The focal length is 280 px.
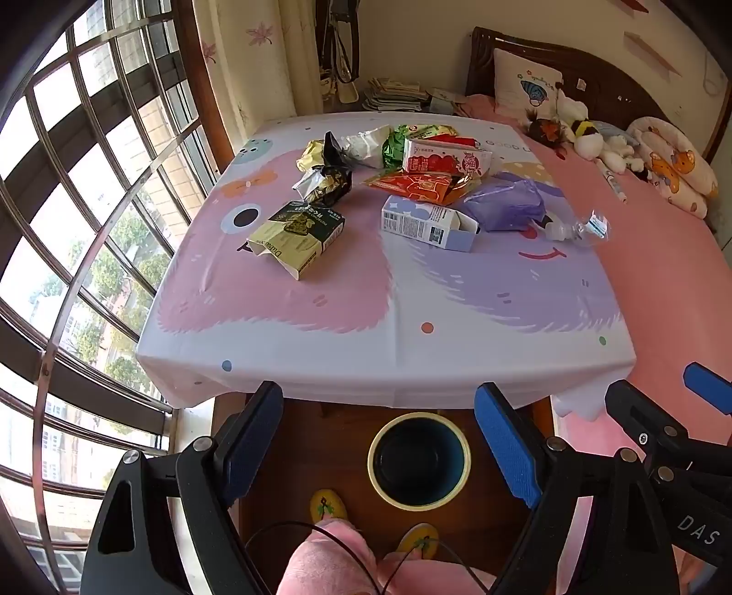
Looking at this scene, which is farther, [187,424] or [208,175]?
[208,175]

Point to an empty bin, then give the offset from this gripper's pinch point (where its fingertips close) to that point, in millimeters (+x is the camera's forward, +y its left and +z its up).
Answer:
[419,460], offset (585, -109, -374)

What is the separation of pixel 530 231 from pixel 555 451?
1.121 ft

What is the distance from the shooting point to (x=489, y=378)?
23.5cm

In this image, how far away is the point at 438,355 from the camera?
244 millimetres

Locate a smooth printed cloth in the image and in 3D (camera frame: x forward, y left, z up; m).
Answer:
(389,321), at (0.261, -0.009, -0.007)

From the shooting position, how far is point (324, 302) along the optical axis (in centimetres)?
27.0

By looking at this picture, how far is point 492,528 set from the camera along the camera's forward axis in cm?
64.0

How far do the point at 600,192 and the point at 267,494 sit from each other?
1.47 m

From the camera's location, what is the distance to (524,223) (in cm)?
32.3

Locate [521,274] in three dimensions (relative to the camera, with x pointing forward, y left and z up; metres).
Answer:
(0.294, -0.161, 0.045)

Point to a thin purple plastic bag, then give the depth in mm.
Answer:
(503, 204), 303 mm

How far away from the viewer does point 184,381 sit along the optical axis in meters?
0.24

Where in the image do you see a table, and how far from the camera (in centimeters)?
[320, 348], 24.5 centimeters

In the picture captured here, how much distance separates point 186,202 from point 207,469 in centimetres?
79.7

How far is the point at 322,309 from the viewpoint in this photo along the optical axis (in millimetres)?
266

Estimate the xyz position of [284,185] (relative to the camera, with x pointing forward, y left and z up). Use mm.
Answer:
(376, 142, 190)

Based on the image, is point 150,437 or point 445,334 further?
point 150,437

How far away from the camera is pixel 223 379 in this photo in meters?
0.23

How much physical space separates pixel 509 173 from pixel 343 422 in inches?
31.07

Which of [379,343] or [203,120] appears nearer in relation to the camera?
[379,343]
